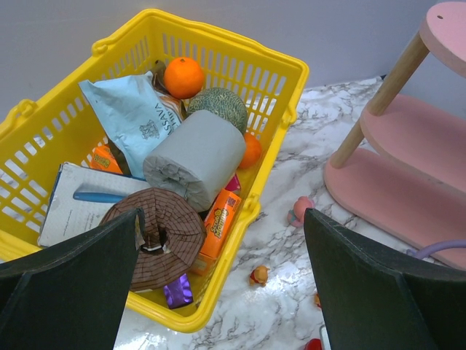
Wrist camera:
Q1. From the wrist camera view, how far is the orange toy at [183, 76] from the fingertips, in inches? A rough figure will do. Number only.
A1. 17

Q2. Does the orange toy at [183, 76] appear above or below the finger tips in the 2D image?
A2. above

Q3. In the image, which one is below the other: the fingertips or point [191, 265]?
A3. point [191, 265]

